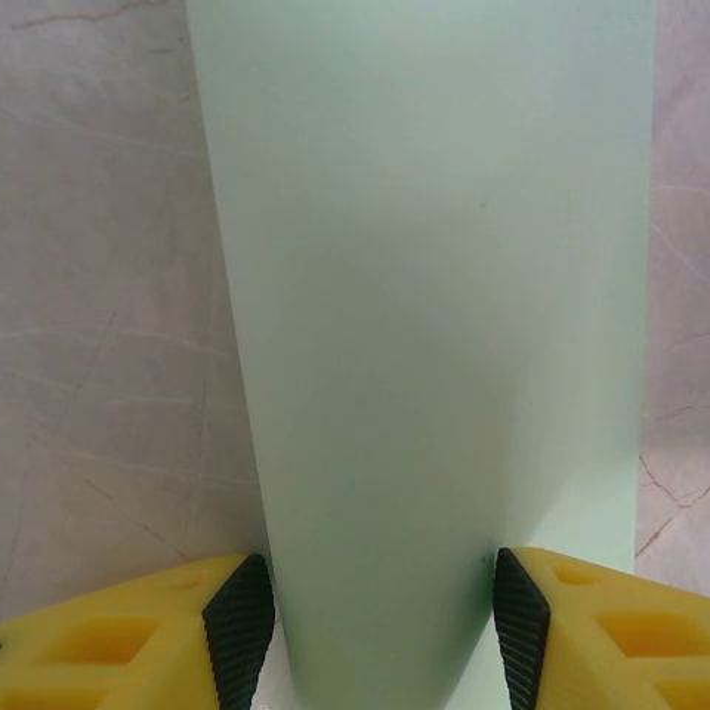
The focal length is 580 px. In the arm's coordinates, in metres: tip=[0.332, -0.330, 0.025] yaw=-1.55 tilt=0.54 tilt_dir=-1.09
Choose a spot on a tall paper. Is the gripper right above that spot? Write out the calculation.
Tall paper: pixel (429, 163)
Spot straight below the gripper: (375, 576)
Gap right in the image ≈ 0.009 m
Gap up in the image ≈ 0.063 m
Image right, in the arm's axes = (cos(yaw), sin(yaw)) = (cos(-1.55), sin(-1.55)) = (0.021, -1.000)
Image up, in the arm's axes = (-sin(yaw), cos(yaw)) = (1.000, 0.021)
Move = gap right * image right + gap up * image up = 0.009 * (0.021, -1.000) + 0.063 * (1.000, 0.021) = (0.063, -0.008) m
Target = tip + move = (0.332, -0.330) + (0.063, -0.008) = (0.395, -0.338) m
Distance to move = sqrt(0.063^2 + (-0.008)^2) = 0.064 m
Lined up (within 0.02 m)? 0.064 >= 0.02, so no
